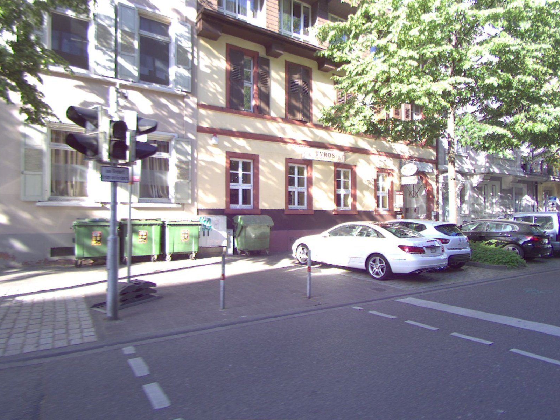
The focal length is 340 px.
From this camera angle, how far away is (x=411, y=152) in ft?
63.8

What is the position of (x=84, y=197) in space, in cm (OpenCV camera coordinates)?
(-623, -39, 1064)

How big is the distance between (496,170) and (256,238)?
18.5m

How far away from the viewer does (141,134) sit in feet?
17.7

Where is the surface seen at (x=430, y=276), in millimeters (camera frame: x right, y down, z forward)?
(3871, 1653, 9132)

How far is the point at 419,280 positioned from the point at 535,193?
26.1 meters

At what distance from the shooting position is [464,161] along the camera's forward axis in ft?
74.0

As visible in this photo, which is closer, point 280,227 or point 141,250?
point 141,250

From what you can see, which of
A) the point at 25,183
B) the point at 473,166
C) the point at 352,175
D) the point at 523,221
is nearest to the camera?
the point at 25,183

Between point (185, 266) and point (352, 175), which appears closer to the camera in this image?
point (185, 266)

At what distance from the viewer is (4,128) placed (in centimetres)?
921

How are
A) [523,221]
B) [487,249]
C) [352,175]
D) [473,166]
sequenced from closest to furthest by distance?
[487,249] → [523,221] → [352,175] → [473,166]

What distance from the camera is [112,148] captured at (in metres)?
10.8

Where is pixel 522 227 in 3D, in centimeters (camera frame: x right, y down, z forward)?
(857, 59, 1268)

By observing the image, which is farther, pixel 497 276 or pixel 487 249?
pixel 487 249

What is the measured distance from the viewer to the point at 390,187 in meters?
18.4

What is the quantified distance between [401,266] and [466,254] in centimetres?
352

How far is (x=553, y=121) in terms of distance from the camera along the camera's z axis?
1287 cm

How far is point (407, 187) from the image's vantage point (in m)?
21.7

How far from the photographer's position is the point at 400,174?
62.0 feet

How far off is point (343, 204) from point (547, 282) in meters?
9.55

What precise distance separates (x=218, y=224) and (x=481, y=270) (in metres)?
8.43

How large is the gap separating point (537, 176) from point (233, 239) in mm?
24953
